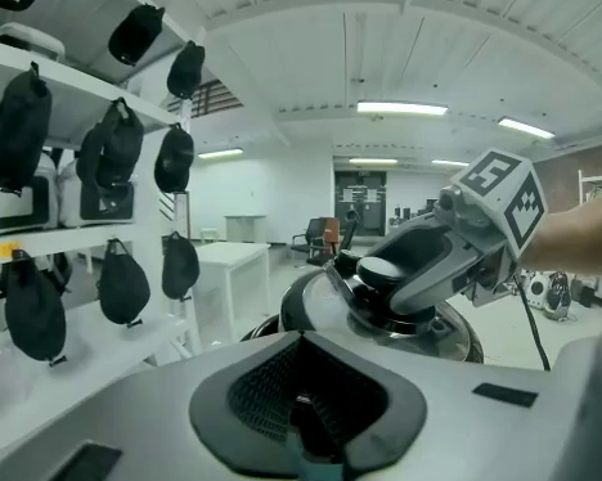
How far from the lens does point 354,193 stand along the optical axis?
4.837 metres

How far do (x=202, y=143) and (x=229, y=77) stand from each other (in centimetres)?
299.8

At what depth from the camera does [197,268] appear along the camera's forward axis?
701 millimetres

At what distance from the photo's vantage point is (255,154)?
4297 mm

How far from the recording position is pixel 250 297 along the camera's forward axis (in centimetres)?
248.1

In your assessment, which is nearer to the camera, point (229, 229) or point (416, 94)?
point (416, 94)

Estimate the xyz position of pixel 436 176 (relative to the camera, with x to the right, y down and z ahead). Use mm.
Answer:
(3670, -1705, 4506)

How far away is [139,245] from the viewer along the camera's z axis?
868 mm

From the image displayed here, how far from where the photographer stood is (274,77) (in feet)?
7.027

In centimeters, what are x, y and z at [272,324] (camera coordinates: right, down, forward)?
(-5.0, 14.6, 32.0)

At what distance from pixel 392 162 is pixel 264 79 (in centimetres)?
366.7

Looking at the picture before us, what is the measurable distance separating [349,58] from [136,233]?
2.659 metres

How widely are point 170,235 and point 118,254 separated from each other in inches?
8.74

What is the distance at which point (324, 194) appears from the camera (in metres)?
4.224

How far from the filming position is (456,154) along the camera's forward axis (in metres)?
4.021

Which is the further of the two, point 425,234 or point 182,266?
point 182,266

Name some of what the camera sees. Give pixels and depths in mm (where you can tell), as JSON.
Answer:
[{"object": "white table", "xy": [230, 264], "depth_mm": 1213}, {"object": "lid", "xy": [450, 336]}]

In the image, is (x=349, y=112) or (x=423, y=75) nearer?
(x=423, y=75)
